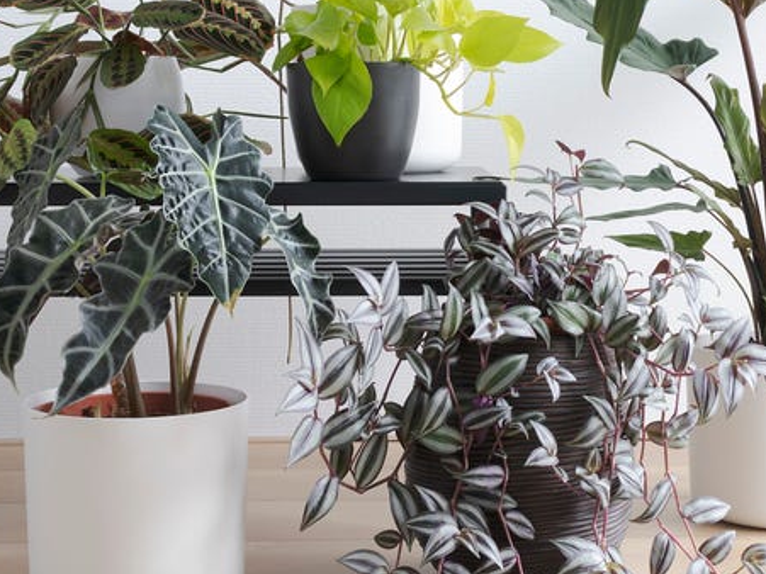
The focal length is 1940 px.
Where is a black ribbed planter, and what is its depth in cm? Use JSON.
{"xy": [522, 479], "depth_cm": 158.0}
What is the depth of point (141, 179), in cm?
160.2
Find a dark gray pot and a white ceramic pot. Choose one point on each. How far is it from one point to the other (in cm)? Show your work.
Dark gray pot: pixel (366, 136), depth ≈ 177.4 cm
White ceramic pot: pixel (136, 513), depth ≈ 152.2 cm
Offset in the image plane ≈ 34.1 cm
Depth offset = 177.4 - 152.2 = 25.2 cm
Straight-line distance = √(offset in the image plane² + depth offset²) = √(34.1² + 25.2²) = 42.4 cm
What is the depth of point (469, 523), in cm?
153.9
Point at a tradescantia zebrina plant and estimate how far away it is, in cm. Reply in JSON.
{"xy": [539, 435], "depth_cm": 155.4}
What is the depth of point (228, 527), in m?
1.573
